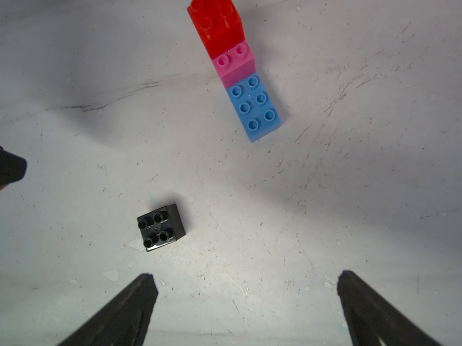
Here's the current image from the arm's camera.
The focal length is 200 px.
to point at the blue brick at pixel [254, 107] how must the gripper move in left right and up down
Reply in plain English. 0.008m to the right and 0.057m up in the gripper's own frame.
The pink brick at pixel [234, 63]: lateral and vertical shift needed to align the TCP? Tell me briefly. 0.009m to the left and 0.089m up.
Along the gripper's forward direction, how far do the fingertips have left to the pink brick at pixel [234, 63]? Tell me briefly. I'd say 0.118m.
